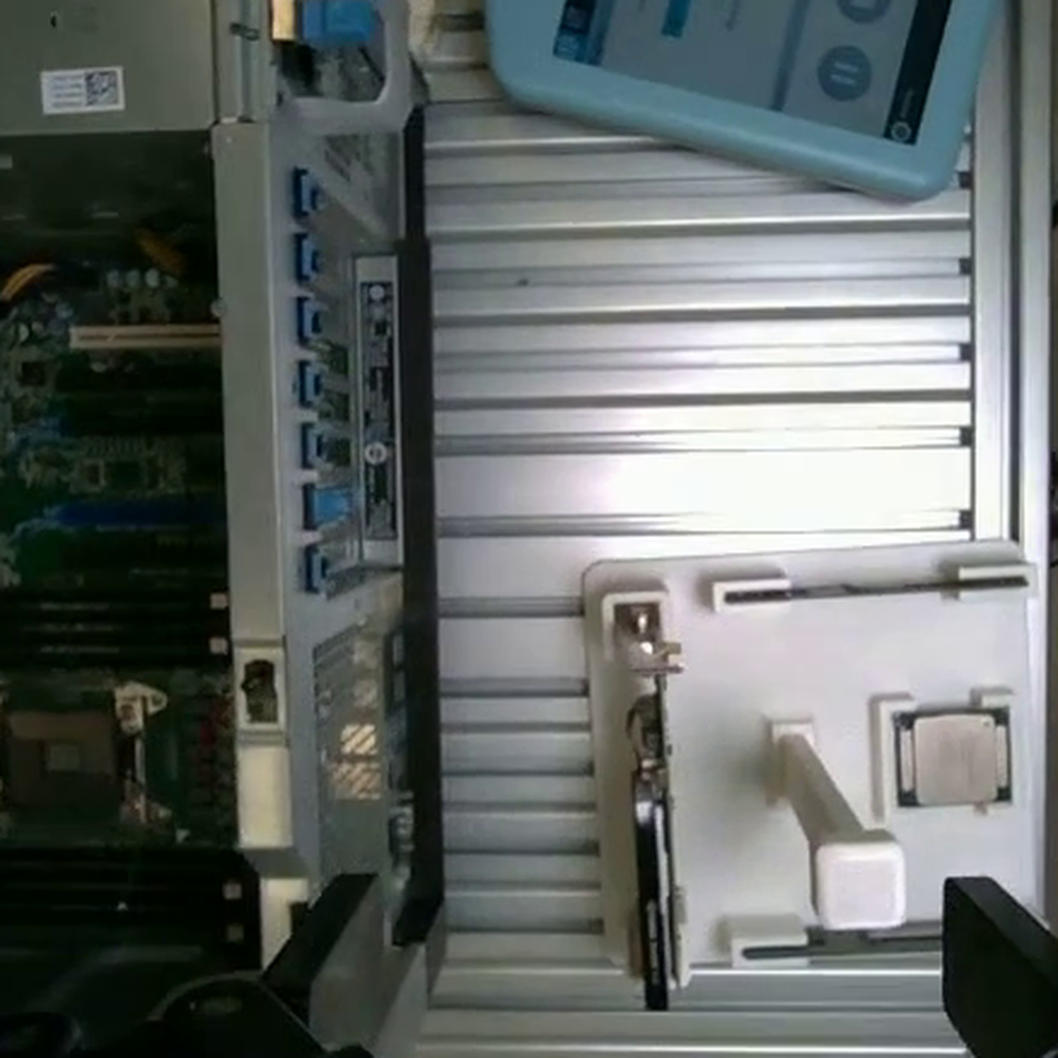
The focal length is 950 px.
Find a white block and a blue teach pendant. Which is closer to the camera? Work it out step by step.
White block: at (844, 858), depth ≈ 31.1 cm
Blue teach pendant: at (737, 27), depth ≈ 41.2 cm
Depths: 31.1 < 41.2
Closer to the camera: white block
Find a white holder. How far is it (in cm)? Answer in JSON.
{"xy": [957, 655], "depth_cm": 44.6}
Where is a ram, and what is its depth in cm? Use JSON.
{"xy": [882, 585], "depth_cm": 44.4}
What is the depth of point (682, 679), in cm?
44.9
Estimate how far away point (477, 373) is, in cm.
45.2
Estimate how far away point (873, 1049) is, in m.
0.471
